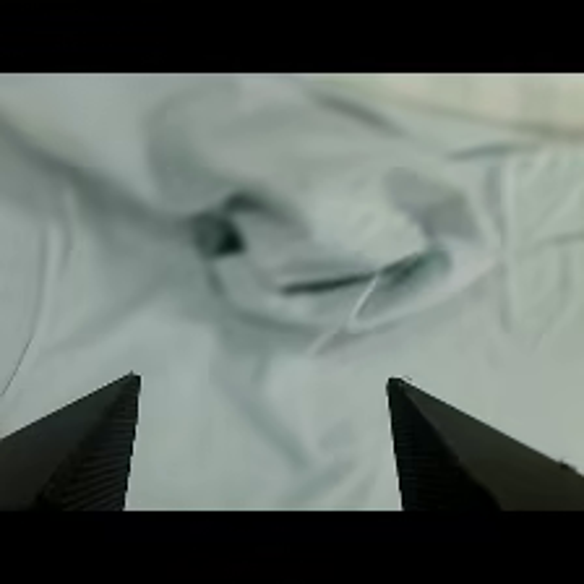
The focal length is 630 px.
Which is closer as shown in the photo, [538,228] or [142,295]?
[142,295]

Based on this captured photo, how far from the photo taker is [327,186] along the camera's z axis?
35.0 cm

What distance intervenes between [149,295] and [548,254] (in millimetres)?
306

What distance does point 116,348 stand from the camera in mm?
293

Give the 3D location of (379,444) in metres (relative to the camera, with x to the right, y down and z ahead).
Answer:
(0.066, 0.088, 0.388)

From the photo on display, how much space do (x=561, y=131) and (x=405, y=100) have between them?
15.0 centimetres

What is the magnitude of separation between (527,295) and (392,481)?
16.8cm

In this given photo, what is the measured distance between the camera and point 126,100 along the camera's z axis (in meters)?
0.286

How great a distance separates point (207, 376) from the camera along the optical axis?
0.320 meters

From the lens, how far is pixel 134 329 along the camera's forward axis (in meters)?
0.296

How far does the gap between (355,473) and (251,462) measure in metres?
0.076

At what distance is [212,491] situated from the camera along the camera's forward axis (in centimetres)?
33.0

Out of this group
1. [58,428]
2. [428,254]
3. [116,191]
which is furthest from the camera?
[428,254]

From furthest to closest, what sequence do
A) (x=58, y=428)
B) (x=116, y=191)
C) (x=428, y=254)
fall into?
(x=428, y=254)
(x=116, y=191)
(x=58, y=428)

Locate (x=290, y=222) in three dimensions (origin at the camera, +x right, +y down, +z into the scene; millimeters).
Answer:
(10, -43, 338)

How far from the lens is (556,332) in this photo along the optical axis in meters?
0.471

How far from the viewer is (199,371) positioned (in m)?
0.317

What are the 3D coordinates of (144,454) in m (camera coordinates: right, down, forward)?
(-0.062, 0.075, 0.307)

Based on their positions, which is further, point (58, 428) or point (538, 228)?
point (538, 228)

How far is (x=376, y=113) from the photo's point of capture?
362 mm

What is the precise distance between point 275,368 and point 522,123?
24.7 centimetres

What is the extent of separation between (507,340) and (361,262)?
0.145 metres
